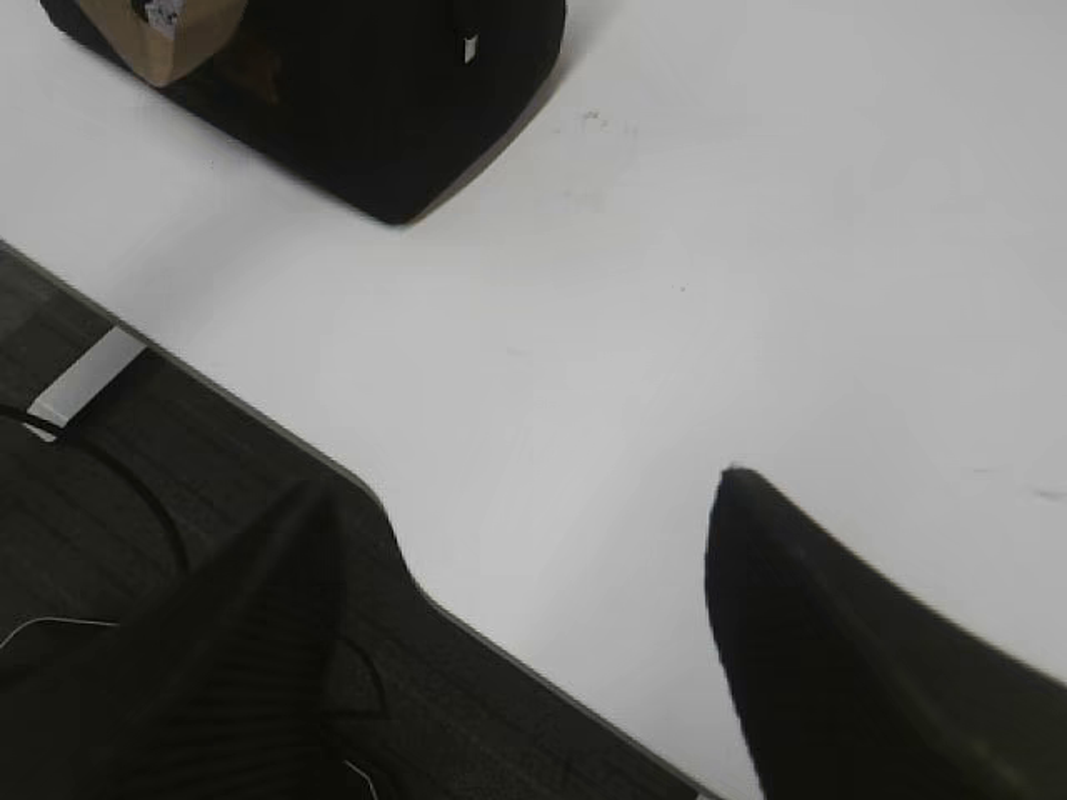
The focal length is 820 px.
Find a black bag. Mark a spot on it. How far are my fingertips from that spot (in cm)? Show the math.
Where the fingertips would meet: pixel (529, 541), depth: about 12.1 cm
Black bag: pixel (375, 99), depth: about 35.7 cm
Ahead = object depth - fingertip depth = 35.7 - 12.1 = 23.6 cm
Right of the fingertips: about -6.9 cm
Down from the fingertips: about -14.3 cm
Total distance = sqrt(ahead^2 + right^2 + down^2) = sqrt(23.6^2 + (-6.9)^2 + (-14.3)^2) = 28.4 cm
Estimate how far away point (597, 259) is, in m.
0.394
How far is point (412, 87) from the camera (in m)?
0.361
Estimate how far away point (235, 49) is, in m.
0.352
